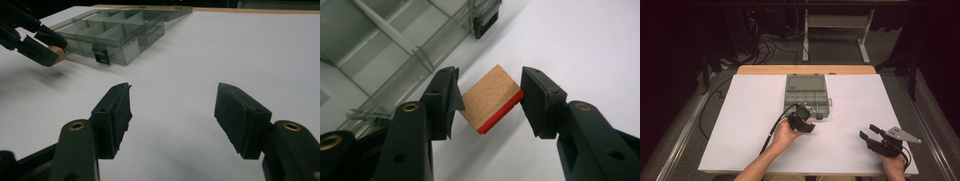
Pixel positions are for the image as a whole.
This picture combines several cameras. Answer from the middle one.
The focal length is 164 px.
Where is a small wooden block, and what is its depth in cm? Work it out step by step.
Pixel: (491, 95)
Opposite edges: (467, 120), (512, 79)
Apparent size = sqrt((512 - 467)^2 + (120 - 79)^2) = 61 px
Actual size: about 3.2 cm
Distance = focal length * actual size / apparent size = 164 * 3.2 / 61 = 8.6 cm
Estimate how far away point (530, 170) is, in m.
0.12
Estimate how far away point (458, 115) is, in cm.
13.0
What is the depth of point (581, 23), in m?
0.15
